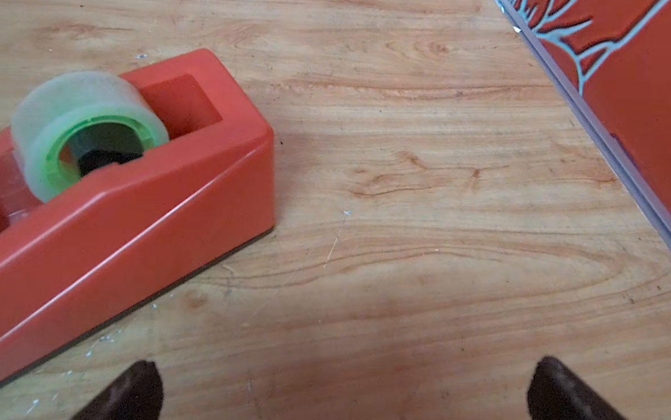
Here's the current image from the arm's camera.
The range from the camera to the surface at x=436, y=398 is 0.165m.
By my estimate, the surface at x=89, y=224 is 0.130m from the camera.
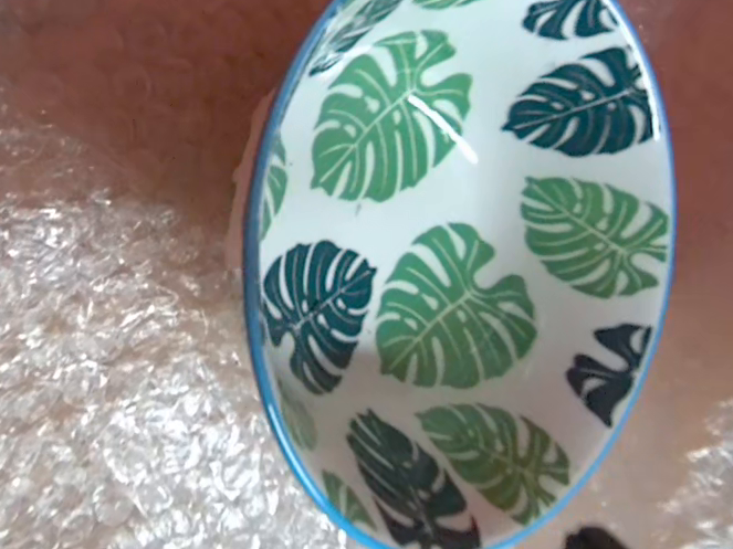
The range from the camera to the surface at x=421, y=486 is 0.182m.
By my estimate, the surface at x=80, y=503 is 0.171m from the camera.
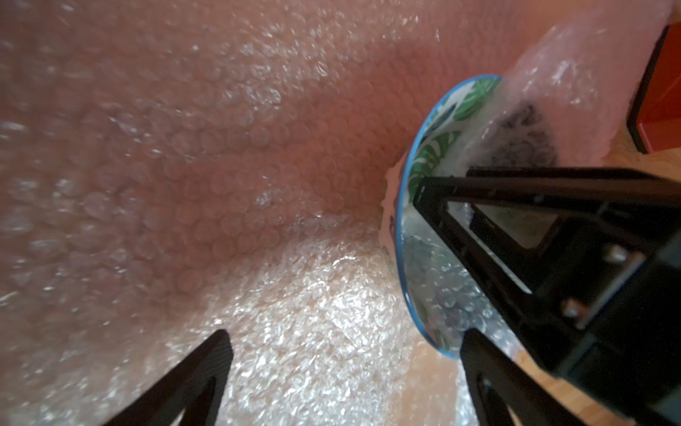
The range from the camera to the surface at x=279, y=345 is 0.129m.
By my estimate, the surface at x=201, y=152 is 0.108m from the camera.
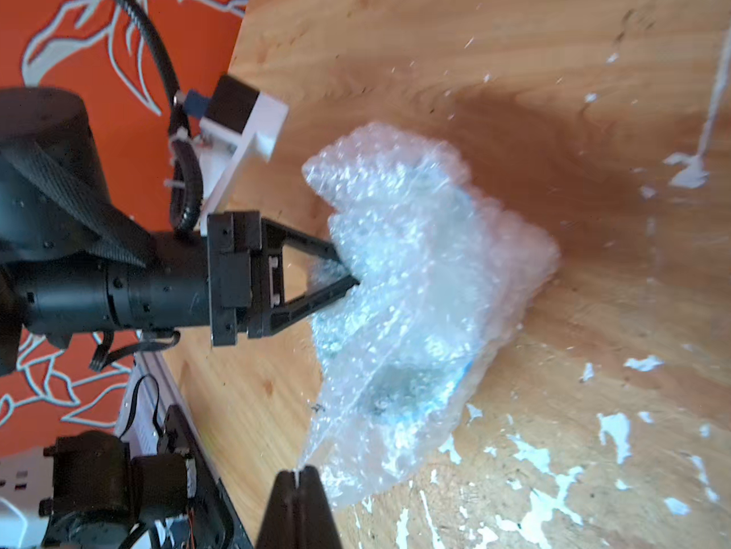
The range from the camera to the surface at x=74, y=198 is 0.150m.
By my estimate, the surface at x=467, y=326 is 0.160m from the camera.
